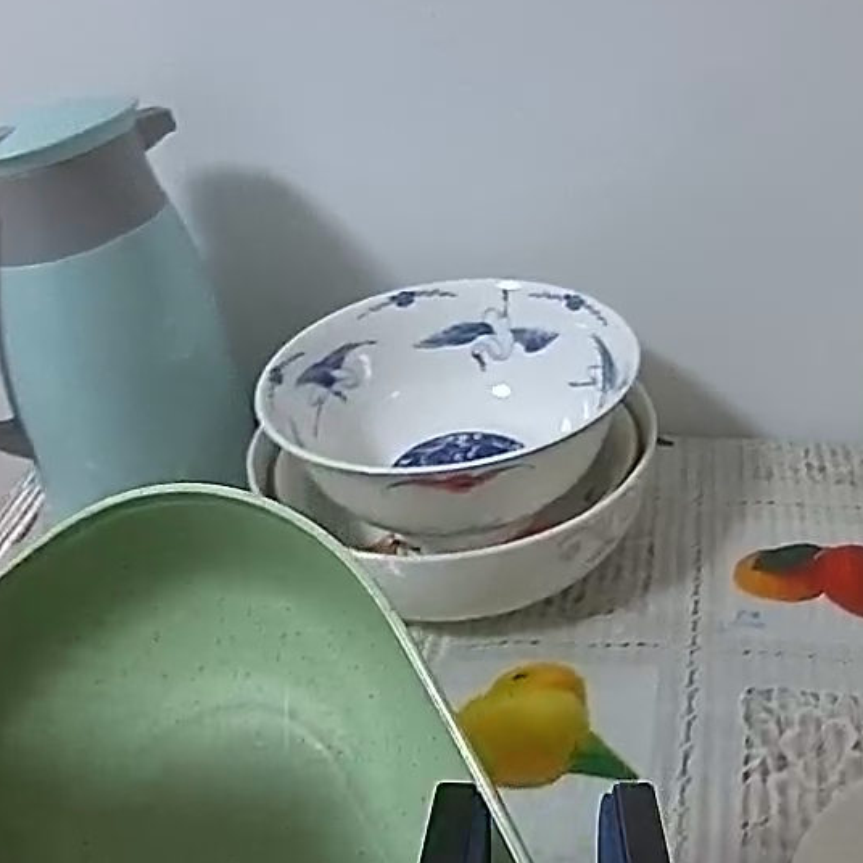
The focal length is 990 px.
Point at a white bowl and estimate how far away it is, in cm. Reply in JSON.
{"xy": [456, 404], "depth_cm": 52.2}
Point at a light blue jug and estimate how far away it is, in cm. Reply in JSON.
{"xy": [124, 390], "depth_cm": 44.3}
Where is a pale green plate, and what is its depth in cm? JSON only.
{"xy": [179, 731], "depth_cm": 14.5}
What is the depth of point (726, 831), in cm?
36.5
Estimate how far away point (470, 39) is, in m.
0.45
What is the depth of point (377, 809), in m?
0.14
